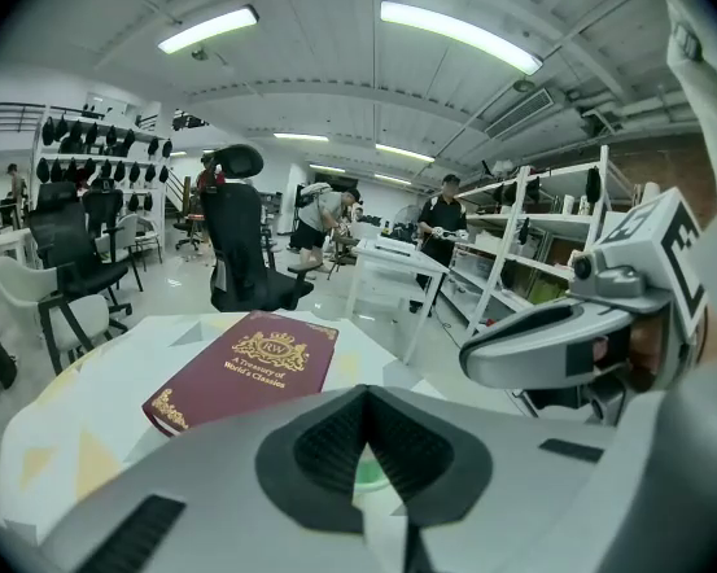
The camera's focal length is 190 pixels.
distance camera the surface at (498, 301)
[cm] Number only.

201.4

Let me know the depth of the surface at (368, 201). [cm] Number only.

506.0

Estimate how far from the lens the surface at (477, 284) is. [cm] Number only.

218.0

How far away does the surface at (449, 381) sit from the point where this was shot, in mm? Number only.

1420

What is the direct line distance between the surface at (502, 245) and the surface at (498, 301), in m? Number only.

0.668

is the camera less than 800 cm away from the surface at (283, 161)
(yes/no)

yes

